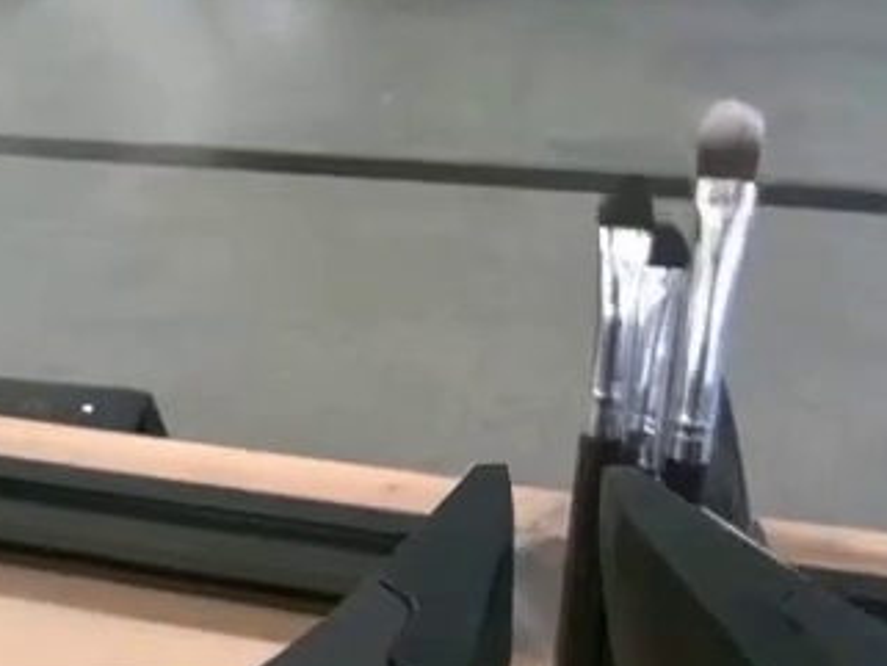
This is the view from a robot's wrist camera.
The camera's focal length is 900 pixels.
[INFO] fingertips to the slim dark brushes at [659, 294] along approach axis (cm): 3
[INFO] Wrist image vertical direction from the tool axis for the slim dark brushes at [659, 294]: up
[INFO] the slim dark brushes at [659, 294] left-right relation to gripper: right
